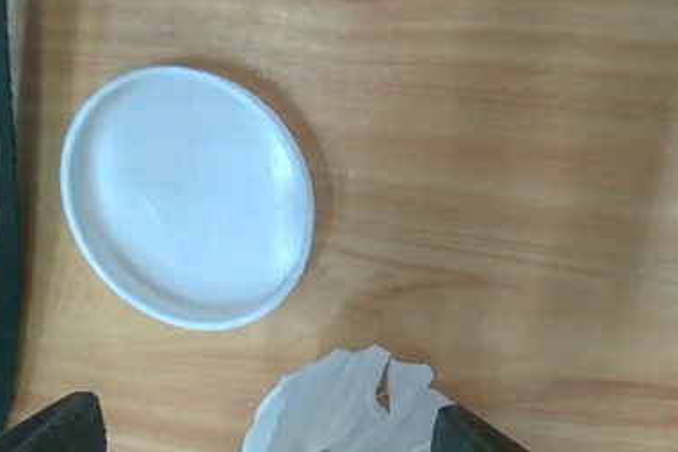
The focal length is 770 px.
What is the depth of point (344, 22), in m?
0.16
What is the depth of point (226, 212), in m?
0.19
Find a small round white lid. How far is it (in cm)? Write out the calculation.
Pixel: (184, 171)
Edges: (186, 68), (186, 326)
Span in pixels = 326 - 68 = 258 px
Actual span ≈ 6.5 cm
Depth = focal length * actual span / span in pixels = 770 * 6.5 / 258 = 19.4 cm
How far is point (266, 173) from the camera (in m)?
0.18
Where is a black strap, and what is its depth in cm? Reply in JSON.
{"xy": [0, 322], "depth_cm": 22.3}
